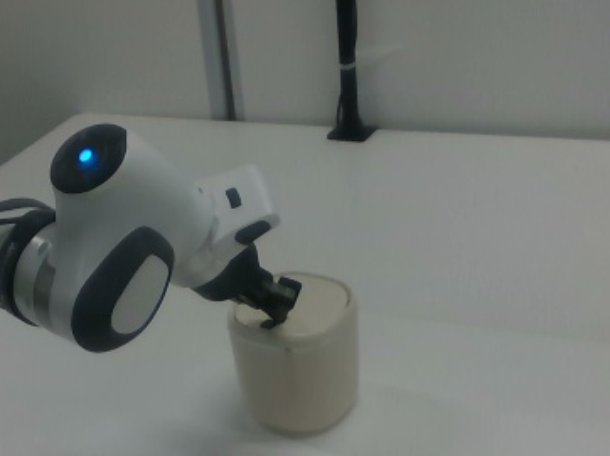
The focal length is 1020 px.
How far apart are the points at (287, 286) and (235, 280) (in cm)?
6.7
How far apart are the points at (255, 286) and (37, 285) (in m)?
0.237
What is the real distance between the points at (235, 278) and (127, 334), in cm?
15.3
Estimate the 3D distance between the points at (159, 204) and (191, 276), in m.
0.105
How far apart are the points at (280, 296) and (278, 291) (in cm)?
1.3
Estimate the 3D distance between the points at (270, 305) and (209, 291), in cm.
11.0
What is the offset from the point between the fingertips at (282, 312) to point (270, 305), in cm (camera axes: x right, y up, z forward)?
-1.6, 0.5, -4.8
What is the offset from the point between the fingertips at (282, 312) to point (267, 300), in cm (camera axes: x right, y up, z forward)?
-1.9, 1.1, -4.6
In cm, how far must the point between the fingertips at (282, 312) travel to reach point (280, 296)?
9.6
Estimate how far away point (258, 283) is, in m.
0.977
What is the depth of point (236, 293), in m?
0.968
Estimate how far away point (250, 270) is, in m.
0.960
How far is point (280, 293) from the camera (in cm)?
98.8
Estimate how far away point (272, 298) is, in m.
1.044
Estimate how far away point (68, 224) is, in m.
0.805
